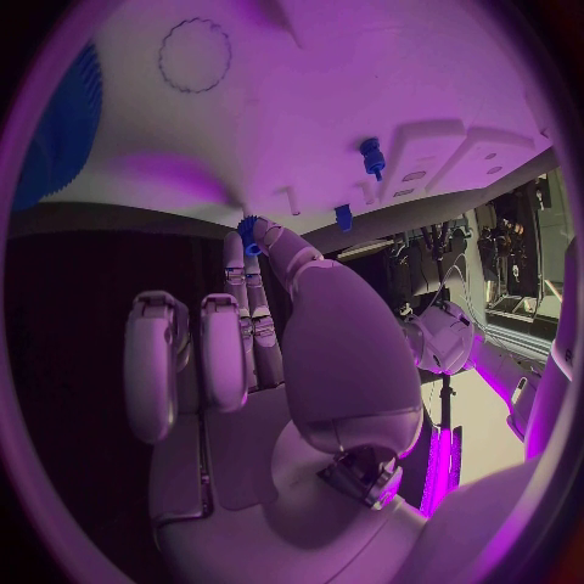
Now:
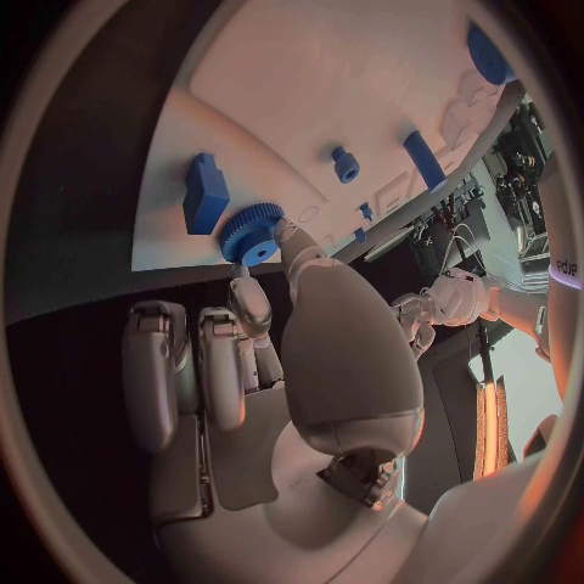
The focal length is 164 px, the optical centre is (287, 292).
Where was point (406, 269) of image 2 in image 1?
[375, 280]
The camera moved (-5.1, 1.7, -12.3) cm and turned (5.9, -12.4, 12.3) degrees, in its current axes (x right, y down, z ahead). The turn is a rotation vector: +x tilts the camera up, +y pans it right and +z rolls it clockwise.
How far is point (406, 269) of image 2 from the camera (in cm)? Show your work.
In image 1: (375, 280)
Lens distortion: too large to triangulate
Depth: about 206.0 cm
